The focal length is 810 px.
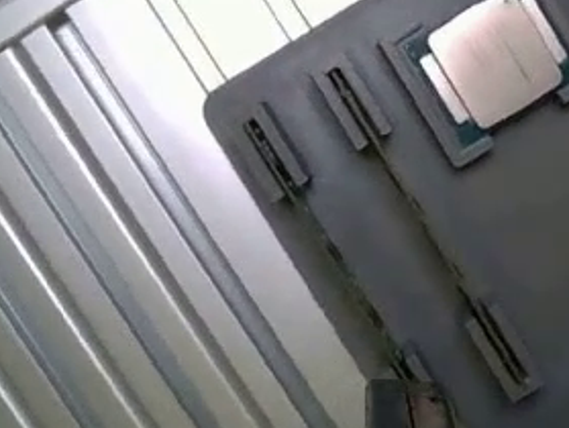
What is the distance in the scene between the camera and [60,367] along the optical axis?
34.2 cm

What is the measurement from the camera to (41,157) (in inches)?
13.25

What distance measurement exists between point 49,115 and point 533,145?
0.195 meters

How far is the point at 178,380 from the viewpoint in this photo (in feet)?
1.107

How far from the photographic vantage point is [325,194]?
31.7 centimetres

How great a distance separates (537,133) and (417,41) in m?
0.060

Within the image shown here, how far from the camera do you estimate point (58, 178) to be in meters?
0.336

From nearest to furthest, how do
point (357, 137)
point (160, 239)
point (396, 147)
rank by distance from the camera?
point (357, 137) → point (396, 147) → point (160, 239)

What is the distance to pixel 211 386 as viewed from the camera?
0.335 meters

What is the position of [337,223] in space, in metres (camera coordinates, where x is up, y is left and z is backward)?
(-0.003, -0.021, -0.317)

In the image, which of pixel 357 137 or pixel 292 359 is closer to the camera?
pixel 357 137

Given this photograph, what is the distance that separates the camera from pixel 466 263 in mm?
313

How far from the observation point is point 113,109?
331 millimetres

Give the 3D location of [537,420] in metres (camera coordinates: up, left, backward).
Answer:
(-0.082, -0.100, -0.315)

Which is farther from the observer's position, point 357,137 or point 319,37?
point 319,37

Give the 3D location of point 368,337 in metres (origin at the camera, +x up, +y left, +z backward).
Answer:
(-0.049, -0.034, -0.322)

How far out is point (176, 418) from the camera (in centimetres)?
33.7

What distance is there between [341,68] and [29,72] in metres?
0.132

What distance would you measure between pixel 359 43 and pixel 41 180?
14.2 cm

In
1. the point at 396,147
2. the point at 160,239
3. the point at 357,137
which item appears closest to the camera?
the point at 357,137

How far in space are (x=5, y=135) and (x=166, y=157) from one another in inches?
2.69

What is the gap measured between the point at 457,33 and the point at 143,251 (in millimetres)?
152

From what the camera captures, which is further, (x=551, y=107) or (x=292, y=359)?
(x=292, y=359)
